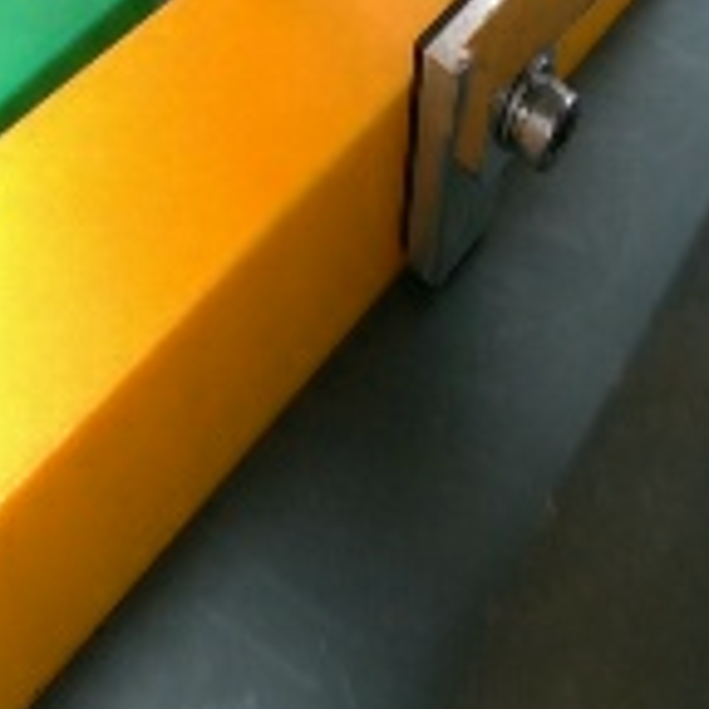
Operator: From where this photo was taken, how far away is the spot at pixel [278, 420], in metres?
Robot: It's about 0.131 metres away.
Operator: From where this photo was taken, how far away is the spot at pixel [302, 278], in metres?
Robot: It's about 0.111 metres away.
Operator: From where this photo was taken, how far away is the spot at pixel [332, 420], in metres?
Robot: It's about 0.131 metres away.
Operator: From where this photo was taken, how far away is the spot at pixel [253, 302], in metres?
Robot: It's about 0.103 metres away.
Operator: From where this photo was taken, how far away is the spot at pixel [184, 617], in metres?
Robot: It's about 0.116 metres away.
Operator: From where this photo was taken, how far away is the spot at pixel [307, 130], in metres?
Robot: It's about 0.106 metres away.
